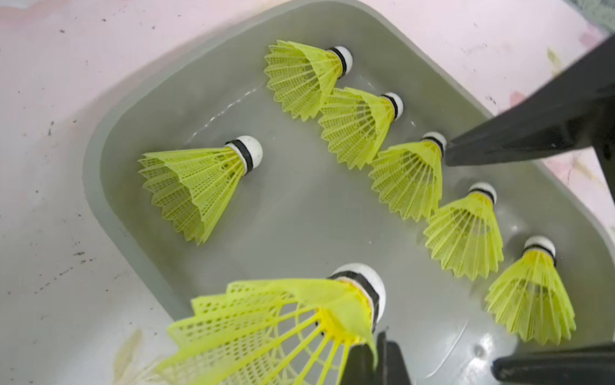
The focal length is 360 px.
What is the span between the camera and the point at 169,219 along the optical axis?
0.29 metres

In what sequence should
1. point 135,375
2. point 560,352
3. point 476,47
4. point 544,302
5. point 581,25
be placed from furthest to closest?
point 581,25, point 476,47, point 544,302, point 135,375, point 560,352

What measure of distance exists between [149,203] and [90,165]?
0.06 meters

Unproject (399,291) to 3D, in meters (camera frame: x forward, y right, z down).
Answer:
(0.287, 0.075, 0.073)

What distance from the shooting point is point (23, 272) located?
272 millimetres

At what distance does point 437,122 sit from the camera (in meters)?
0.32

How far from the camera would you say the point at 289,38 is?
31.1 centimetres

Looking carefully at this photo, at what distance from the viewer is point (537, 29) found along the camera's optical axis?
41.9 centimetres

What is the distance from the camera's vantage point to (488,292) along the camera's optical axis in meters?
0.29

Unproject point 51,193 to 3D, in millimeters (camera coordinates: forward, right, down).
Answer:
(290, -173, -1)

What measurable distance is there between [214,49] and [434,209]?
0.657 ft

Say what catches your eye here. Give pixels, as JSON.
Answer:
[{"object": "neon-yellow shuttlecock", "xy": [265, 361]}]

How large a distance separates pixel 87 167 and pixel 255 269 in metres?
0.12

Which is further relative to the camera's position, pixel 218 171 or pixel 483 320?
pixel 483 320

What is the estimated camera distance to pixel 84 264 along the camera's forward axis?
0.28m

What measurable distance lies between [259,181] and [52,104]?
0.16 metres

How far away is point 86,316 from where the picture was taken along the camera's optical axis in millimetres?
267

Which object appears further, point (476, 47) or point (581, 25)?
point (581, 25)
